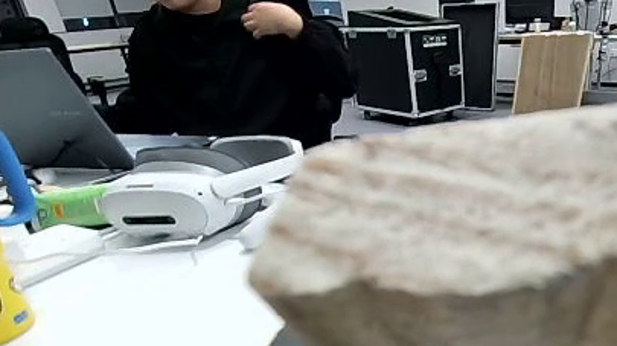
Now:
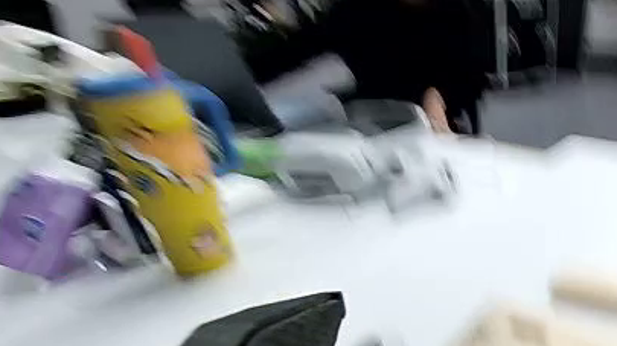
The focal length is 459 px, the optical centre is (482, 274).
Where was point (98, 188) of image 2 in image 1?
out of view
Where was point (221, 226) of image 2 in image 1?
[10, 288]
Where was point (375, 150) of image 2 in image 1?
[231, 185]
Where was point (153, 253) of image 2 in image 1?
out of view
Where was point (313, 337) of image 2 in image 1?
on the gripper
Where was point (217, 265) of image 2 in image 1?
[2, 335]
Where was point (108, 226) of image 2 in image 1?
out of view
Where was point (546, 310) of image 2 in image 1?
out of view
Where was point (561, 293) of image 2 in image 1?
hidden
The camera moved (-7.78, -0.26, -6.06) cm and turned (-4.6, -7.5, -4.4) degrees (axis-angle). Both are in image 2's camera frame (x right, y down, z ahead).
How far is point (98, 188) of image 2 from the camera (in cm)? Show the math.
Same point in image 1: out of view, so can't triangulate
Depth ≈ 50.4 cm
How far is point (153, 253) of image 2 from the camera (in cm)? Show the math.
Same point in image 1: out of view, so can't triangulate
Depth ≈ 54.5 cm
